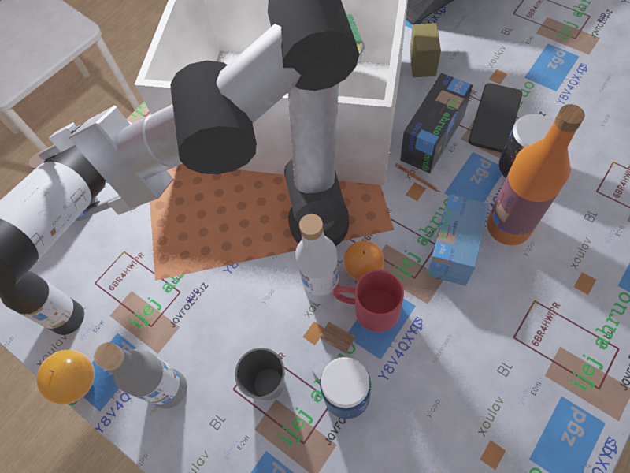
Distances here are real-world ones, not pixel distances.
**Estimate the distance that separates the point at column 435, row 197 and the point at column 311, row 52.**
496 mm

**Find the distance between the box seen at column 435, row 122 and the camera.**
915 mm

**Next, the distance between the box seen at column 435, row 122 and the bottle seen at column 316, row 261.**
354 mm

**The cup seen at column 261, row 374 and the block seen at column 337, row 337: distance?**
133 mm

